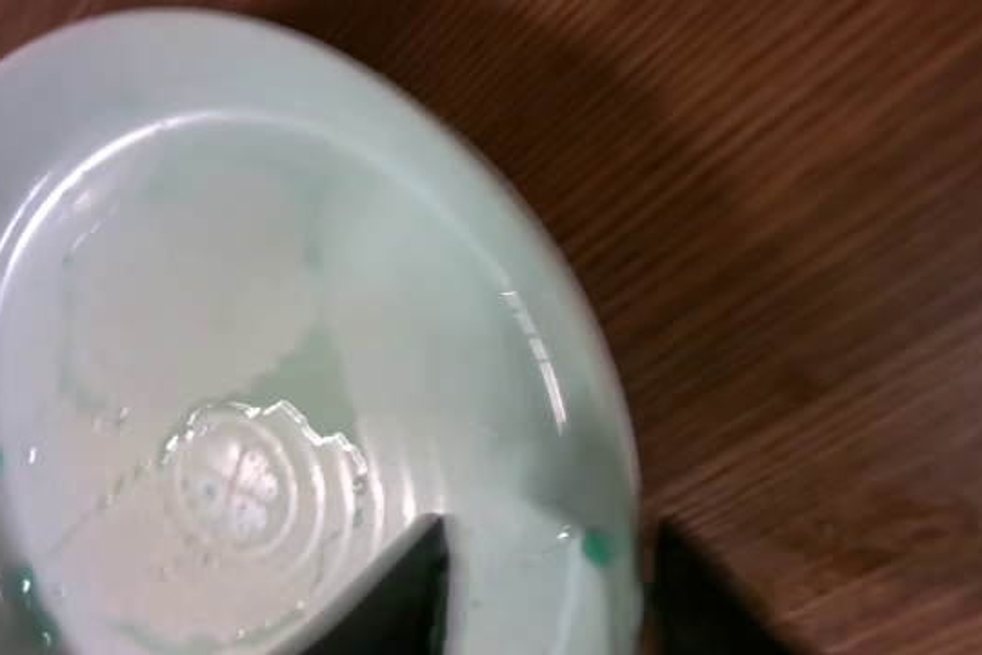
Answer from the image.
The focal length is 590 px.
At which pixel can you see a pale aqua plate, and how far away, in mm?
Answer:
[248, 346], 128 mm
